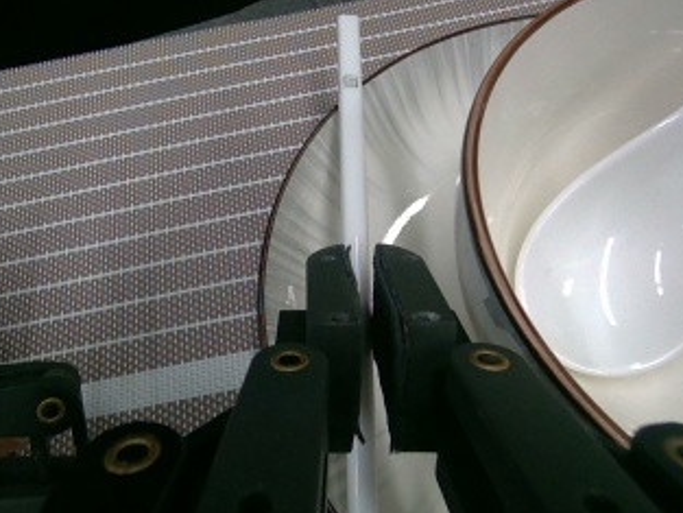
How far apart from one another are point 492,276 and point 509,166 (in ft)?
0.155

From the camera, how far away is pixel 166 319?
0.155 meters

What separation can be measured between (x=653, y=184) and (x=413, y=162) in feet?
0.217

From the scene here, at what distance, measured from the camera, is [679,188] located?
0.110 metres

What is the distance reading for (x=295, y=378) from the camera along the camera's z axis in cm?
6.6

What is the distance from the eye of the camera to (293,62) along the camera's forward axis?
201mm

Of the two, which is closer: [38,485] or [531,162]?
[38,485]

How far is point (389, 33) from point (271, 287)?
0.445 feet

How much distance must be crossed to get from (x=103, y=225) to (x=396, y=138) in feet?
0.364

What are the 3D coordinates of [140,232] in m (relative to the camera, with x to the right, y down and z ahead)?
(-0.073, -0.009, 0.170)

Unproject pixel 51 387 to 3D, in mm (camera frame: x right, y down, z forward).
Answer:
(-46, 21, 73)

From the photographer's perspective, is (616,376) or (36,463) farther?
(616,376)

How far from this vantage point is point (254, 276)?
159mm

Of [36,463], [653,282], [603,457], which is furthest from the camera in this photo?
[653,282]

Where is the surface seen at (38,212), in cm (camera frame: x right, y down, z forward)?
(-11.7, -1.7, 17.8)

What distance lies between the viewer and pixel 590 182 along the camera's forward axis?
116mm

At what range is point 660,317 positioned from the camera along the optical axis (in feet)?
0.368

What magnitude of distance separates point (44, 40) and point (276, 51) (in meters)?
1.076

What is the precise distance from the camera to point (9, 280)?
166 mm

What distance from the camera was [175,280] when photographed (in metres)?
0.160

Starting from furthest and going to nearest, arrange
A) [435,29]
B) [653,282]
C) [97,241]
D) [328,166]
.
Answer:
1. [435,29]
2. [97,241]
3. [328,166]
4. [653,282]

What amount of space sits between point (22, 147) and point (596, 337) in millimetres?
220

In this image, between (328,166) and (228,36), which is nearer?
(328,166)
